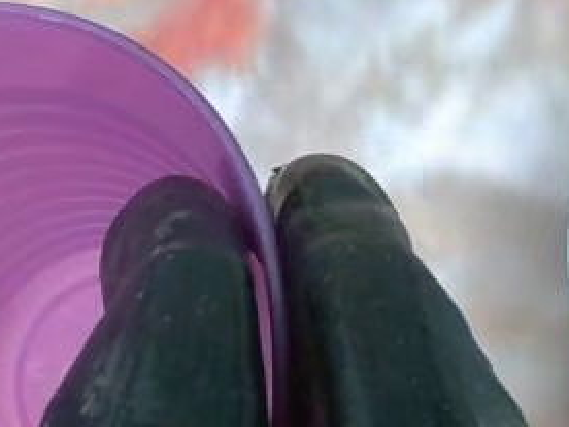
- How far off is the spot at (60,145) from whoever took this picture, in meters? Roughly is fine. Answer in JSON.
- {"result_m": 0.13}
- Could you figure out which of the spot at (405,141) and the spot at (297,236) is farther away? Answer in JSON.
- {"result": "spot at (405,141)"}
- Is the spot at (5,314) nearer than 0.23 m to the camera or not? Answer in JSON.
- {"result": true}
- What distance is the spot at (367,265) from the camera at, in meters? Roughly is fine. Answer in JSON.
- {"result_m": 0.07}
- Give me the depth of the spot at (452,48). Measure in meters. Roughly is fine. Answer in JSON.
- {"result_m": 0.27}
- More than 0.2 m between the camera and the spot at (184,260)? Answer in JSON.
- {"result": false}
